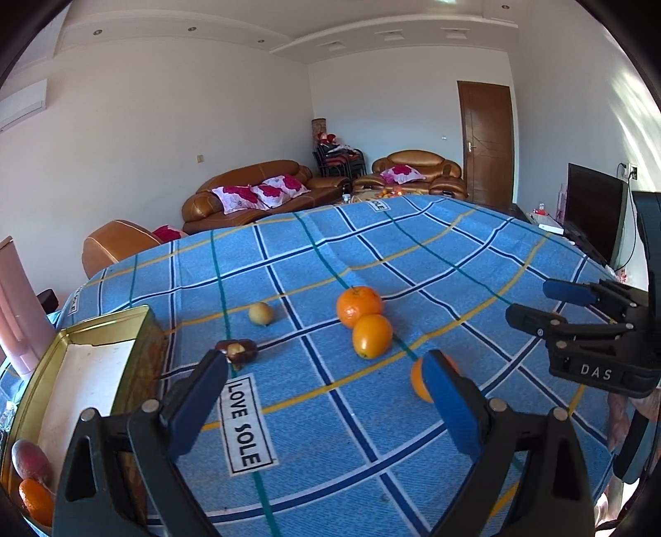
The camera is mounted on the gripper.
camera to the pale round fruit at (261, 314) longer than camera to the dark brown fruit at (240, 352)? yes
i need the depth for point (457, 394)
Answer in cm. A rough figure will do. It's 8 centimetres away.
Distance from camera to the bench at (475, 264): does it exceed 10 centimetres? yes
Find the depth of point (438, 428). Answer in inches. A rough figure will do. I'd estimate 6 inches.
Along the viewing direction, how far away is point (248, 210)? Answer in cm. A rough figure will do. Close to 222 centimetres.
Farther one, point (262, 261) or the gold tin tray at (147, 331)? Point (262, 261) is further away.
